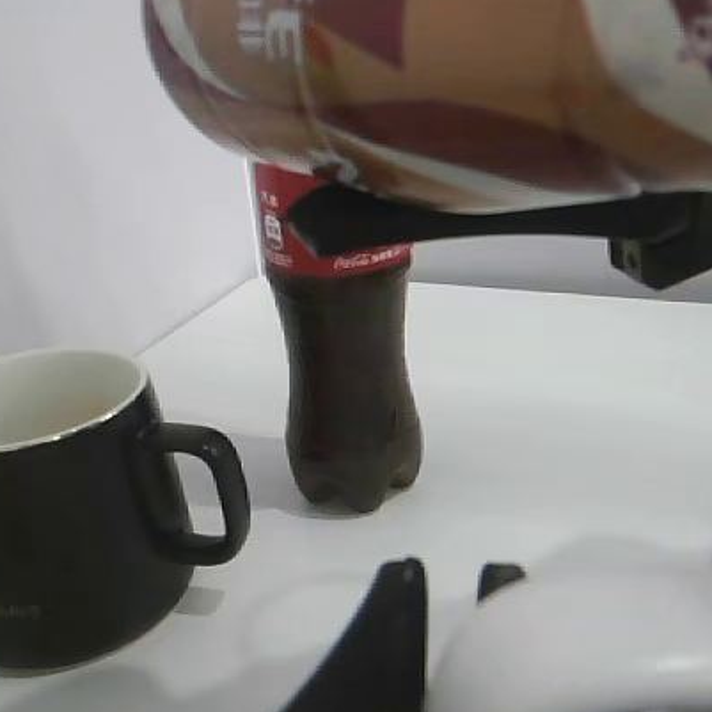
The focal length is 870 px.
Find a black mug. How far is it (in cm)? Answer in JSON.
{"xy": [31, 510], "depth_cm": 28.3}
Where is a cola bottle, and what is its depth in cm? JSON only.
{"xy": [343, 350], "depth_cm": 35.6}
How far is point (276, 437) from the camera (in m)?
0.449
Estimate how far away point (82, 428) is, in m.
0.286
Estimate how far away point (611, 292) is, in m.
0.640
